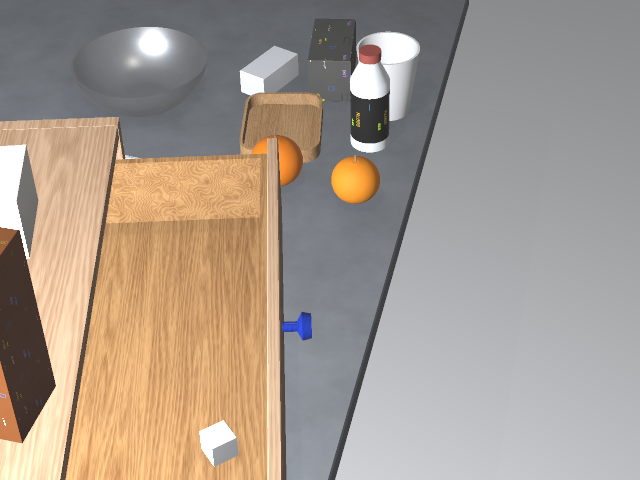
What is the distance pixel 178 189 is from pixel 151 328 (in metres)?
0.180

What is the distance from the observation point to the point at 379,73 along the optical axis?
1651mm

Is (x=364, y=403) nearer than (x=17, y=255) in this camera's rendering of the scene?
No

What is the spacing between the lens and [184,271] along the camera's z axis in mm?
1321

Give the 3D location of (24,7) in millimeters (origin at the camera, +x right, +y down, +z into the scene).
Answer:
(-491, -387, 2056)

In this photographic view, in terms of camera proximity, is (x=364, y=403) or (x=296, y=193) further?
(x=364, y=403)

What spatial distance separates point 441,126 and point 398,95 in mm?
1170

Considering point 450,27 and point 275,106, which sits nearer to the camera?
point 275,106

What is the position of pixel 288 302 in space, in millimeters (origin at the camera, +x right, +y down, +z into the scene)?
(-38, 75, 1487)

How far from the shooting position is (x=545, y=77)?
3050 mm

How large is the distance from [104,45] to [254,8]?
0.295 m

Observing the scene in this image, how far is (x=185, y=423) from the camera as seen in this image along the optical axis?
115.5 centimetres

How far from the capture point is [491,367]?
2297mm

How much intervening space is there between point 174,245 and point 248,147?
1.226ft

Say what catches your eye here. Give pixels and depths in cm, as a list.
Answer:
- box [332, 58]: 177.8 cm
- block [219, 443]: 110.3 cm

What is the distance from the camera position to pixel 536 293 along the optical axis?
244.9cm

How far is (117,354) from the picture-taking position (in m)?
1.227

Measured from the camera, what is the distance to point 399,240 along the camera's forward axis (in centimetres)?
158.4
